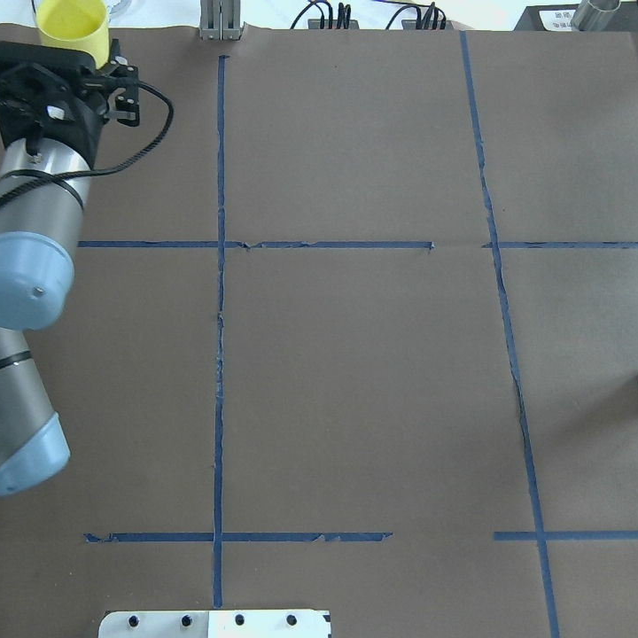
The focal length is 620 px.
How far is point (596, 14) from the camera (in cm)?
107.3
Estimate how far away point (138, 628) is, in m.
0.707
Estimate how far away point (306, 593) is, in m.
0.735
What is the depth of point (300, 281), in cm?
87.8
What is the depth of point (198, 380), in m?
0.826
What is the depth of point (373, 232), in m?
0.904
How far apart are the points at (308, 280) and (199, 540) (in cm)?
37.7
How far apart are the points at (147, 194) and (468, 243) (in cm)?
47.6
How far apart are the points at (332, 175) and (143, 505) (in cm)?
54.8
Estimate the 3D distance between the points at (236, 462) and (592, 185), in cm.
67.9
